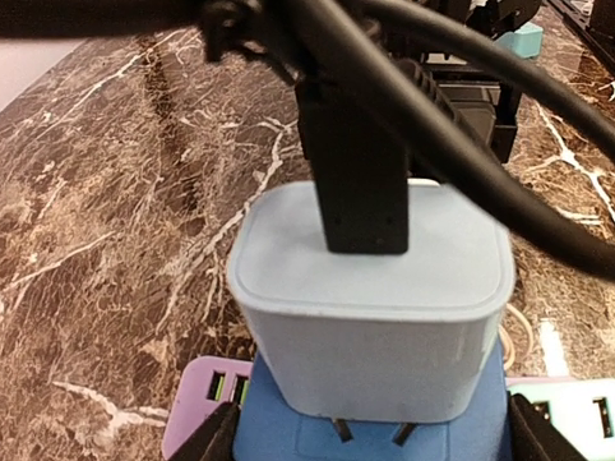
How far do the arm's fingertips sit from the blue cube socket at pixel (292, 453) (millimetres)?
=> The blue cube socket at pixel (292, 453) lies roughly 22 millimetres from the fingertips.
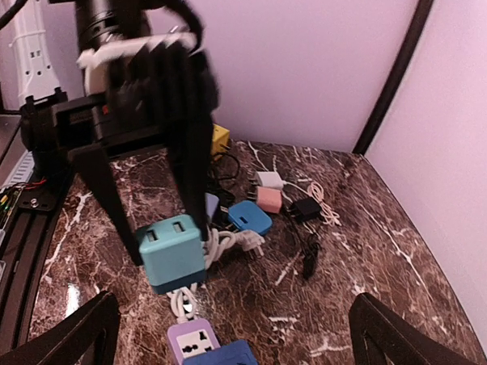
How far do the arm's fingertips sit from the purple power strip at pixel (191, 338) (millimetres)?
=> The purple power strip at pixel (191, 338) lies roughly 209 millimetres from the fingertips.
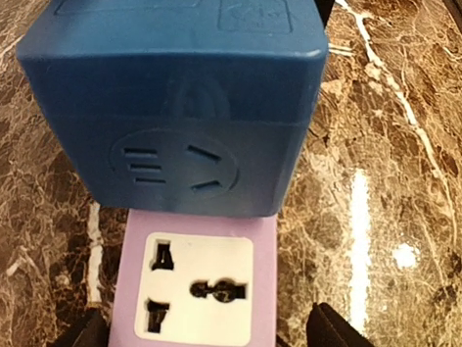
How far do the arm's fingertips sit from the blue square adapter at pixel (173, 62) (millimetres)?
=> The blue square adapter at pixel (173, 62) lies roughly 78 millimetres from the fingertips.
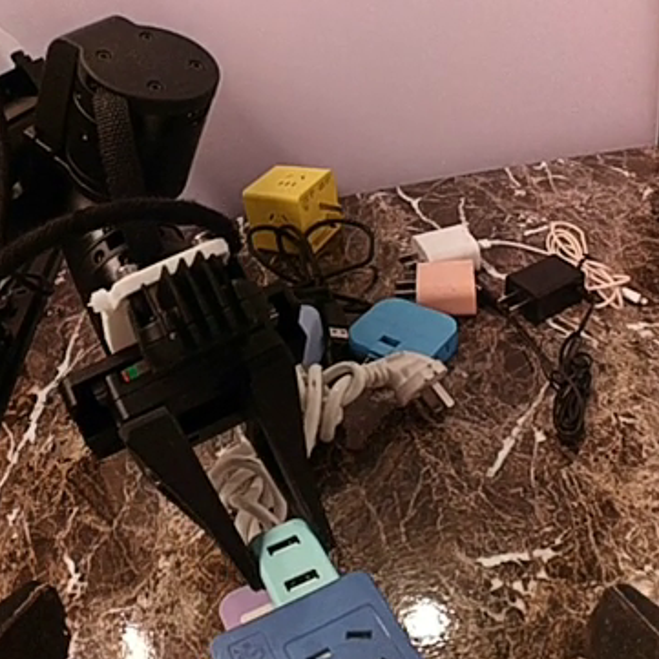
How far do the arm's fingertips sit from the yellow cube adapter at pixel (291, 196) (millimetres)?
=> The yellow cube adapter at pixel (291, 196) lies roughly 441 millimetres from the fingertips.
